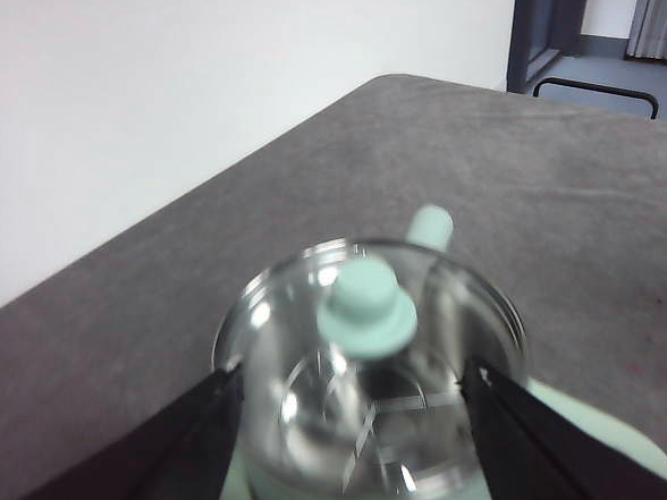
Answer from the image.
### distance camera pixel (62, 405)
Close to 0.428 m.

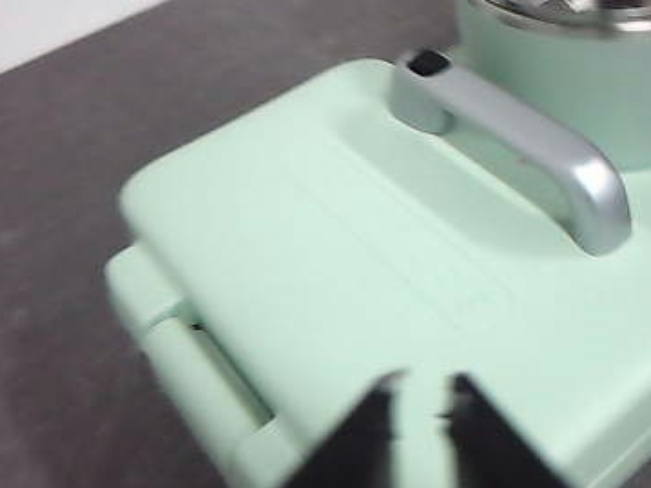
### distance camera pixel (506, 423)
Close to 0.099 m.

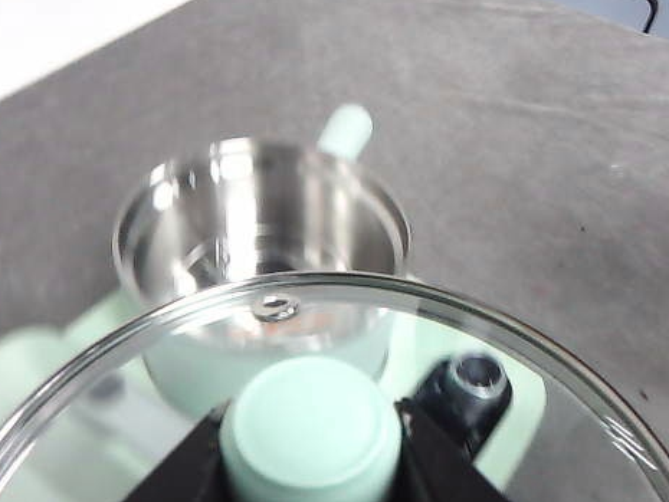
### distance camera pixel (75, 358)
Close to 0.167 m.

